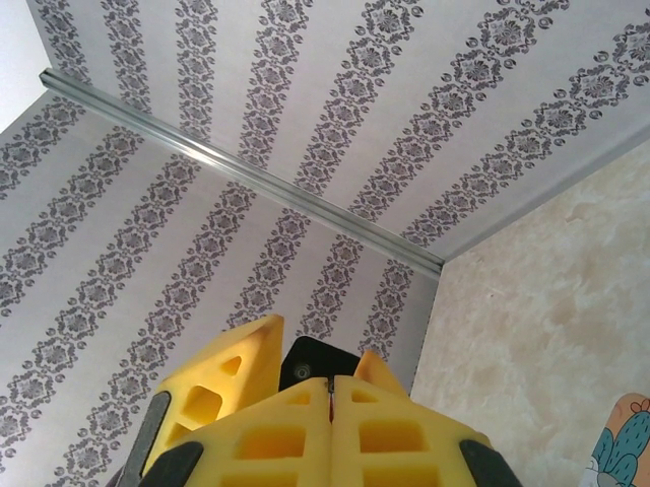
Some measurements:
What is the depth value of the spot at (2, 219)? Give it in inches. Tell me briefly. The spot at (2, 219) is at a depth of 28.6 in.
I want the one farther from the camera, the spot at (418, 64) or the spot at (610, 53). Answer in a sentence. Of the spot at (418, 64) and the spot at (610, 53), the more distant from the viewpoint is the spot at (418, 64).
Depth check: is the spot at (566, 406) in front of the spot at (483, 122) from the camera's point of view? yes
